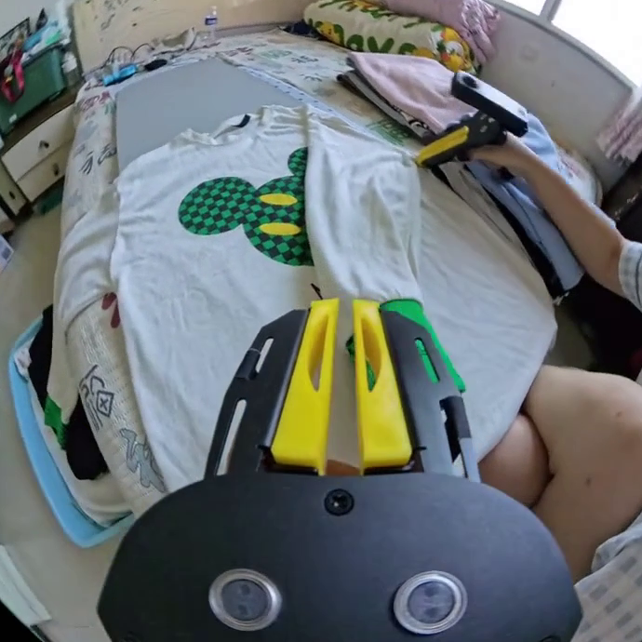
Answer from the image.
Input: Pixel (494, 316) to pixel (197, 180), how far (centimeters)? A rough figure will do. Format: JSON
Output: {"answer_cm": 56}
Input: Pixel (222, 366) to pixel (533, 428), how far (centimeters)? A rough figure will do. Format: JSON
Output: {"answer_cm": 41}
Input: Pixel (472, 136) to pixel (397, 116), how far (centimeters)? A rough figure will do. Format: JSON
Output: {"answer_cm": 33}
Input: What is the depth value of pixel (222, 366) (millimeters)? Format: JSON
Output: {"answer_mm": 291}
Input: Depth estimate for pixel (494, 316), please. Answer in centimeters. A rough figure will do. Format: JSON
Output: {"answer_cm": 34}
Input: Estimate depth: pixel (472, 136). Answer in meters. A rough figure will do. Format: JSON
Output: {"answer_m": 0.32}
